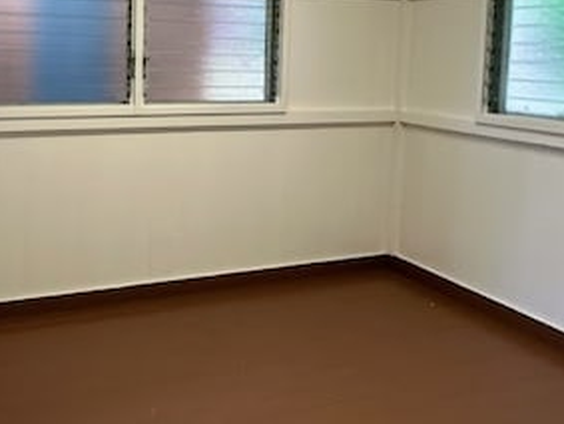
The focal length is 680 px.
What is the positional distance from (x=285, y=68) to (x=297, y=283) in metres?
1.36

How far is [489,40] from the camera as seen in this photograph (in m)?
3.91

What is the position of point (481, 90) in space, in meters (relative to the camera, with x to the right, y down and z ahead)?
(1.13, -0.71, 3.99)

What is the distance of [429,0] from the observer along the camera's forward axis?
4.31 m

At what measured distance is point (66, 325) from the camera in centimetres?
364

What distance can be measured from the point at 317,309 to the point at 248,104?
1270 millimetres

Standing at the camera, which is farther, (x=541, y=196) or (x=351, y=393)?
(x=541, y=196)

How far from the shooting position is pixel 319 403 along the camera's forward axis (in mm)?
3041

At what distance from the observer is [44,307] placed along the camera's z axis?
3770 mm

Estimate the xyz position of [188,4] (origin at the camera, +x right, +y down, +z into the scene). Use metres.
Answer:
(-0.55, -1.21, 3.85)

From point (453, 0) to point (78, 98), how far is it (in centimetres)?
230

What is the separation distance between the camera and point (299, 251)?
4.52m

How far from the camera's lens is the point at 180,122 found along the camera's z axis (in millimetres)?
3899

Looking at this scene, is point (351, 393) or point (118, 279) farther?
point (118, 279)

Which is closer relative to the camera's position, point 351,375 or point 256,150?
point 351,375

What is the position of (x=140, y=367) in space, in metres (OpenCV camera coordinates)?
(-0.67, 0.71, 3.25)

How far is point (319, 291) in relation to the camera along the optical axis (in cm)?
436

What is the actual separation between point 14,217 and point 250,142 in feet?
4.73

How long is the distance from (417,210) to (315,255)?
73 cm

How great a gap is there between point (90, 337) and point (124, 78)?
4.59 ft

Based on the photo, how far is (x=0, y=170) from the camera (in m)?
3.50
